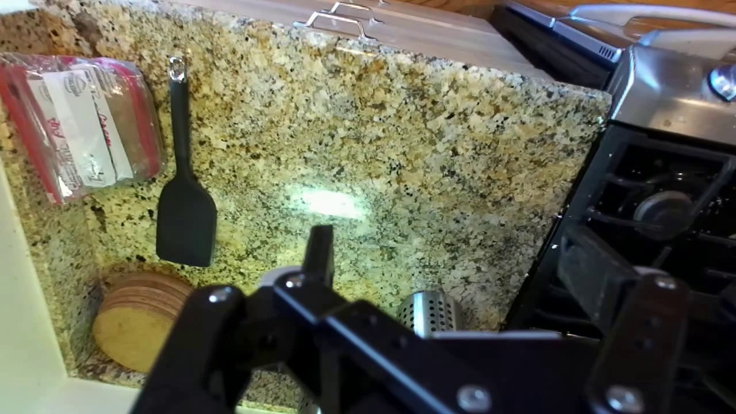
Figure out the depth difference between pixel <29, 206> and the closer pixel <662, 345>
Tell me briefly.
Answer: That's about 501 mm.
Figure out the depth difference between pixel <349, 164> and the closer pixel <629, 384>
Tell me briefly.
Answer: That's about 558 mm.
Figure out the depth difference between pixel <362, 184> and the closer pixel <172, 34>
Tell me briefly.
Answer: That's about 102 mm.
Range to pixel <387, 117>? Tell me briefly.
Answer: The camera is 588 mm from pixel <387, 117>.
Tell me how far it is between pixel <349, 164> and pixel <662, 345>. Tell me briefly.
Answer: Roughly 560 mm in a straight line.
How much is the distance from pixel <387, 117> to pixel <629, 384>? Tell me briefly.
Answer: That's roughly 540 mm.
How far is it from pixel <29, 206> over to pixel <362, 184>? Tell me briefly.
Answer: About 466 mm apart.
